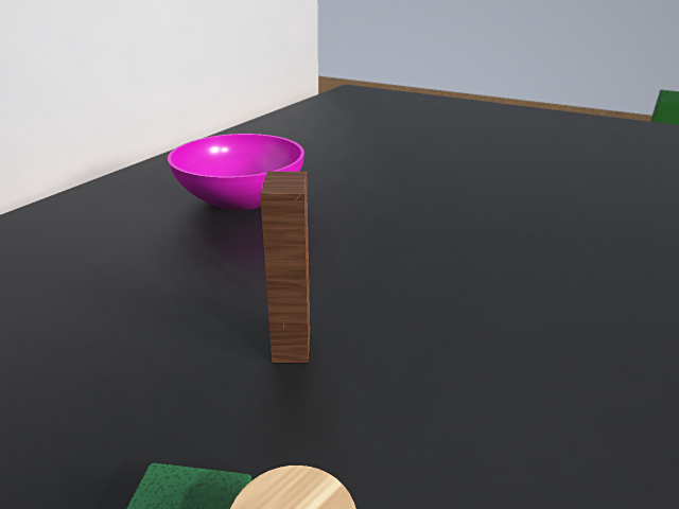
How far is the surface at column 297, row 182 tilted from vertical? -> 90°
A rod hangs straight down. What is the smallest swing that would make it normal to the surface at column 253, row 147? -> 67°
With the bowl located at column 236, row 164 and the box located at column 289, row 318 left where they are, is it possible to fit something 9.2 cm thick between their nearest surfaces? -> yes
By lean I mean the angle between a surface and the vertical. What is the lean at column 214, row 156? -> 31°
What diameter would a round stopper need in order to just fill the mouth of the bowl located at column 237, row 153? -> 15.4 cm
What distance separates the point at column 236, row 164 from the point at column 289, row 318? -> 38.1 cm
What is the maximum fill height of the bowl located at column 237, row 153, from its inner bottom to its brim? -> 5.2 cm
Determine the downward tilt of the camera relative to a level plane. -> 30°
